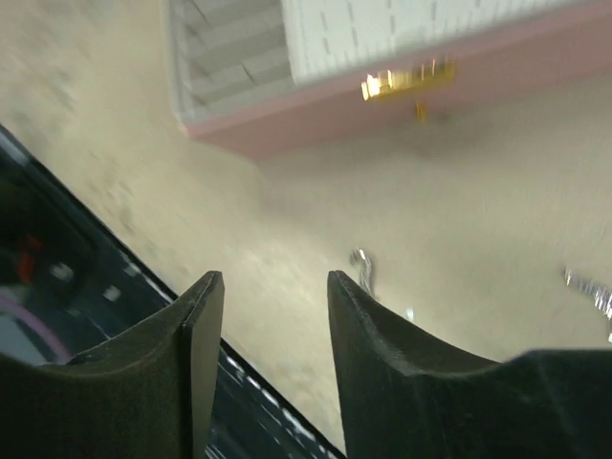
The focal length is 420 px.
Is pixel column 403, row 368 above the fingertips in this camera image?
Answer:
No
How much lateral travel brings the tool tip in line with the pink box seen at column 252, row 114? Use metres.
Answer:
Left 0.011 m
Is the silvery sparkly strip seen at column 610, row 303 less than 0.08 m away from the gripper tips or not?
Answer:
No
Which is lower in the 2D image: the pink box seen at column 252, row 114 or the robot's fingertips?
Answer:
The robot's fingertips
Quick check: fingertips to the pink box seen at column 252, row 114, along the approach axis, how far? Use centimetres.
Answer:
9.0 cm
